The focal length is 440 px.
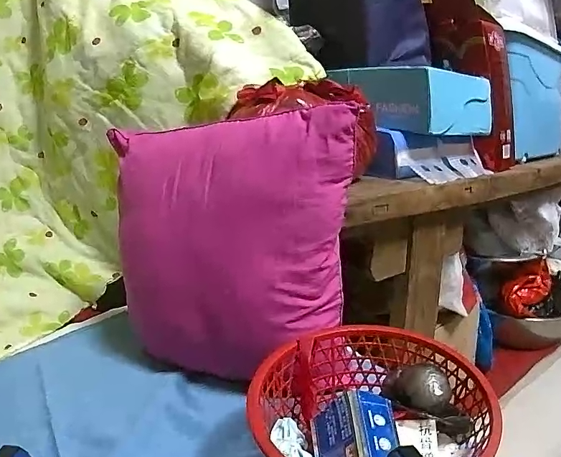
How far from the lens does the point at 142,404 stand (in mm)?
565

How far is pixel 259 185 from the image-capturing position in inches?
19.72

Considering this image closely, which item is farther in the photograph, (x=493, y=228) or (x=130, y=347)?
(x=493, y=228)

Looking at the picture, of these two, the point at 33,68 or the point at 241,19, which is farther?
the point at 33,68

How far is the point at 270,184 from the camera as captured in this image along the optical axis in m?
0.495

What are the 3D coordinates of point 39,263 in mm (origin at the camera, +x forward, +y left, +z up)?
(939, 570, -64)

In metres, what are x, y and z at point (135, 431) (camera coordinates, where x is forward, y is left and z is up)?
(0.503, 0.184, -0.259)

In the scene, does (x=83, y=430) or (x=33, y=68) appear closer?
(x=83, y=430)

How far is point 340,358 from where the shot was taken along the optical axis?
47.8 cm

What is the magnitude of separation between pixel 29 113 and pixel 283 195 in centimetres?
83.6

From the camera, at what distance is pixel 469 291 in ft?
3.173

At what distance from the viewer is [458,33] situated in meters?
0.777

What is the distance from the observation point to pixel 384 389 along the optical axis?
398 millimetres

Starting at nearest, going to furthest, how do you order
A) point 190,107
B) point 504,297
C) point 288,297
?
point 288,297 < point 190,107 < point 504,297

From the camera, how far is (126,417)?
536mm

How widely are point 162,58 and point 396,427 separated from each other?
723 mm

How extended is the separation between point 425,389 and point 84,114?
816 millimetres

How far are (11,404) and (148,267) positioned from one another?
13.40 inches

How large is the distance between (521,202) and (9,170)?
53.81 inches

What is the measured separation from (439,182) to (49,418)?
2.317ft

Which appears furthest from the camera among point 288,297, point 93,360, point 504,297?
point 504,297

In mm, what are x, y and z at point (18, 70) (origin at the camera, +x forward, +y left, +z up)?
(957, 646, 451)

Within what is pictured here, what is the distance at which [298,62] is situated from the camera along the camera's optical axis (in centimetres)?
77.3
